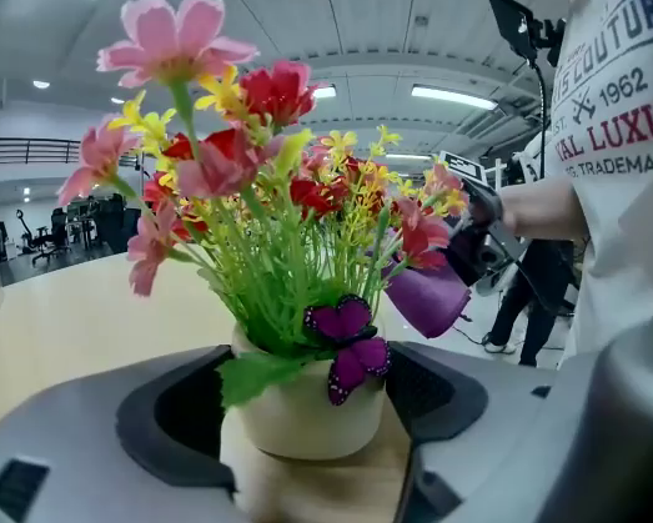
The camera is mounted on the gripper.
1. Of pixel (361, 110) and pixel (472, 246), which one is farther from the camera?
pixel (361, 110)
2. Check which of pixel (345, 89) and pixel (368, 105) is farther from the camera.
pixel (368, 105)
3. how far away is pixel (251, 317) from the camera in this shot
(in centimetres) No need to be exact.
10 cm
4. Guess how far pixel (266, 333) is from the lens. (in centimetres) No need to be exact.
10 cm
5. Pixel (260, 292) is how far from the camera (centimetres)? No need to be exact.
10 cm
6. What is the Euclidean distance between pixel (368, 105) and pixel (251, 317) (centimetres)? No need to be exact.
413 cm
